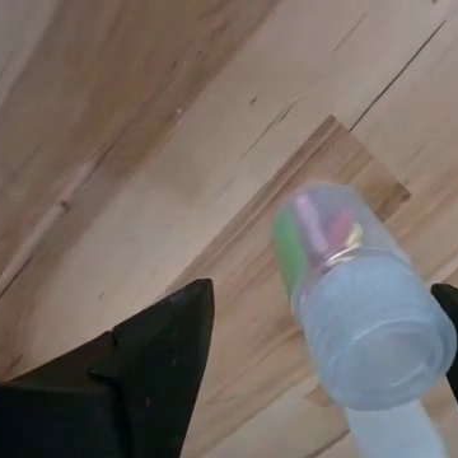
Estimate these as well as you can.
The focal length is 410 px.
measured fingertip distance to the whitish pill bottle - 0.031 m
